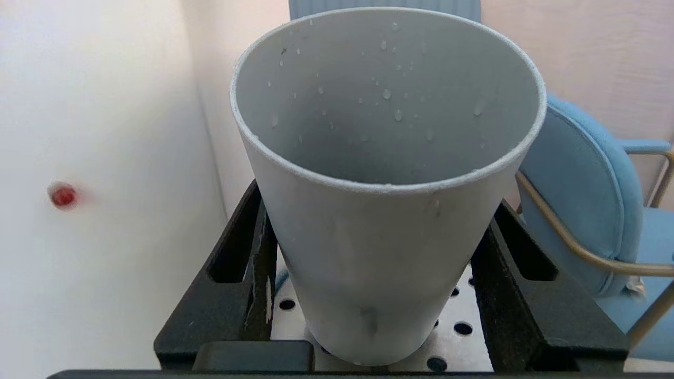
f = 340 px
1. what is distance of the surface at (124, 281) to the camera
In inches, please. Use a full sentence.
The estimated depth of the surface at (124, 281) from the camera is 4.8 inches.
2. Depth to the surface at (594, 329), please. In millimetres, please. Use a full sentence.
The distance between the lens and the surface at (594, 329) is 68 millimetres.
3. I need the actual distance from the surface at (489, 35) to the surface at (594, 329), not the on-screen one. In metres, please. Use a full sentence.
A straight line from the surface at (489, 35) to the surface at (594, 329) would be 0.077 metres long.
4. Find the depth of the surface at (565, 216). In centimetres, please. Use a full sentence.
The z-distance from the camera to the surface at (565, 216) is 62.1 centimetres.
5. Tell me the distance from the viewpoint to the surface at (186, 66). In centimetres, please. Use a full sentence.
The estimated depth of the surface at (186, 66) from the camera is 11.2 centimetres.
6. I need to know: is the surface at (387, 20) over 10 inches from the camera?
nope
